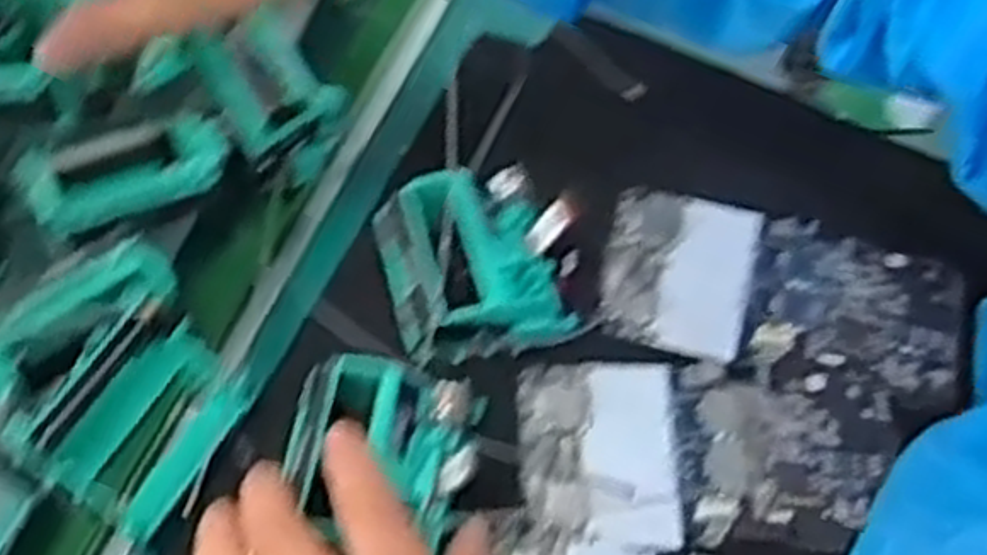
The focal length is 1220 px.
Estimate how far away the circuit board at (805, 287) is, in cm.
46.6
